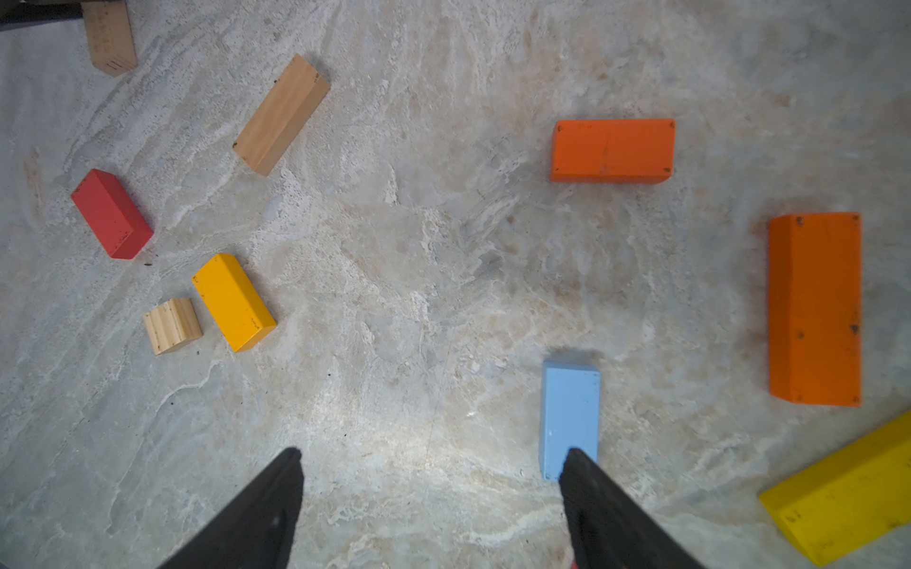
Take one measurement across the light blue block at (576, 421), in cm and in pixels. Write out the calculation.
Real size ≈ 3.2 cm
Edges: (541, 420), (599, 423)
Size in pixels = sqrt((599 - 541)^2 + (423 - 420)^2) = 58 px
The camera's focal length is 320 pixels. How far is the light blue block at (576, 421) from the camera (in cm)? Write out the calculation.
Depth = focal length * real size / size in pixels = 320 * 3.2 / 58 = 17.7 cm
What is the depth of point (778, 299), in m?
0.172
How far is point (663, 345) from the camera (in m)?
0.189
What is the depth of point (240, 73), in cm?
23.7
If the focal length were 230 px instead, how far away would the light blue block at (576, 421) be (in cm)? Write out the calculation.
Depth = focal length * real size / size in pixels = 230 * 3.2 / 58 = 12.7 cm
